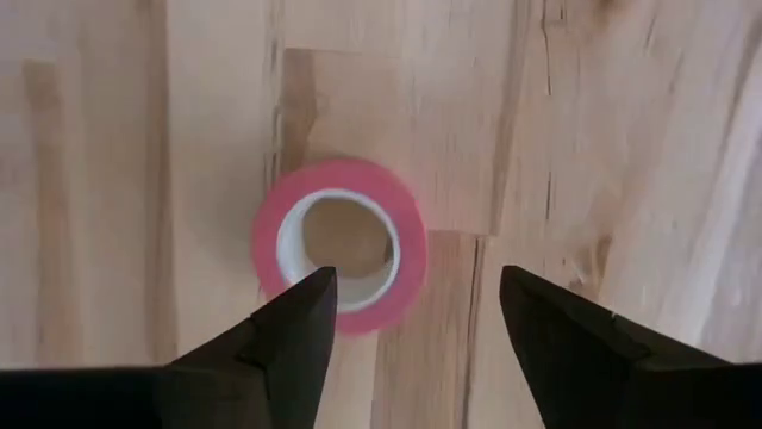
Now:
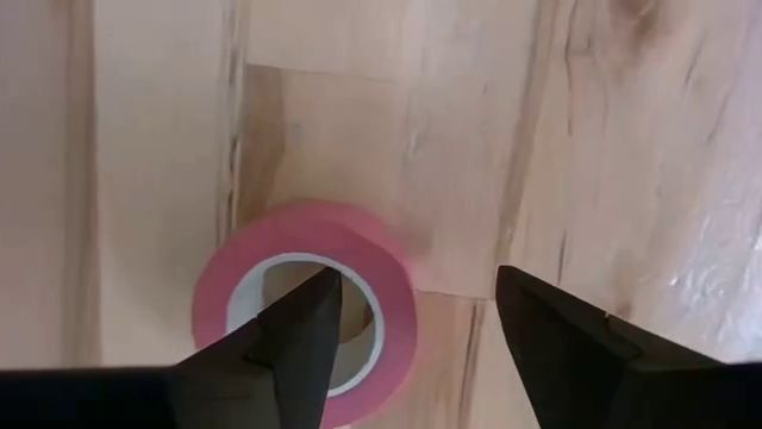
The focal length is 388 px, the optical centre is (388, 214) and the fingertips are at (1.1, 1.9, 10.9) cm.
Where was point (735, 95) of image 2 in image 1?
[691, 49]
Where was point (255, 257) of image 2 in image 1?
[295, 199]
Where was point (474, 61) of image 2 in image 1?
[466, 36]
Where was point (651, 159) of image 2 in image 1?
[621, 108]
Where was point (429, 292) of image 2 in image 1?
[438, 230]
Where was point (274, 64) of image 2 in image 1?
[306, 47]
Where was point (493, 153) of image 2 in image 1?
[484, 115]
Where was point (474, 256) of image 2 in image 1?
[474, 199]
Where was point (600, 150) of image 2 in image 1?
[576, 103]
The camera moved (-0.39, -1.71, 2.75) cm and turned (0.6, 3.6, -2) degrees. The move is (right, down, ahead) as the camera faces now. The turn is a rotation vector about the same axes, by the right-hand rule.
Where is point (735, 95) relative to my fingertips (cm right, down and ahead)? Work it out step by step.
Match in image 1: (691, 49)
Lens distortion: small
With the camera's turn undone = (691, 49) rotated by (-0.6, -3.6, 2) degrees = (658, 71)
Disparity in x = 658 - 735 = -77 px
Pixels from centre = 658 - 388 = 270 px
Depth = (focal length * move right - pixels from centre * move ahead) / disparity = (388 * (-0.39) - 270 * 2.75) / (-77) = (-151.32 - 742.5) / (-77) = -893.82 / (-77) = 11.6 cm
Right of the camera = (x - centre x) * depth / focal length = (735 - 388) * 11.6 / 388 = 10.4 cm
Down from the camera = (y - centre y) * depth / focal length = (95 - 214) * 11.6 / 388 = -3.6 cm
From the fingertips = (right, down, depth) - fingertips = (10.4, -3.6, 11.6) - (1.1, 1.9, 10.9) = (9.3, -5.5, 0.7) cm
Would closing now pinch that exact spot? no
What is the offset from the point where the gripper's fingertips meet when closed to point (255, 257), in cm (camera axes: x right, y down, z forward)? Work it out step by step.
Match in image 1: (295, 199)
Lens distortion: small
With the camera's turn undone = (295, 199) rotated by (-0.6, -3.6, 2) degrees = (269, 199)
Disparity in y = 199 - 257 = -58 px
Pixels from centre = 199 - 214 = -15 px
Depth = (focal length * move down - pixels from centre * move ahead) / disparity = (388 * (-1.71) - (-15) * 2.75) / (-58) = (-663.48 - (-41.25)) / (-58) = -622.23 / (-58) = 10.7 cm
Right of the camera = (x - centre x) * depth / focal length = (255 - 388) * 10.7 / 388 = -3.7 cm
Down from the camera = (y - centre y) * depth / focal length = (257 - 214) * 10.7 / 388 = 1.2 cm
From the fingertips = (right, down, depth) - fingertips = (-3.7, 1.2, 10.7) - (1.1, 1.9, 10.9) = (-4.8, -0.7, -0.2) cm
Would closing now pinch that exact spot? maybe
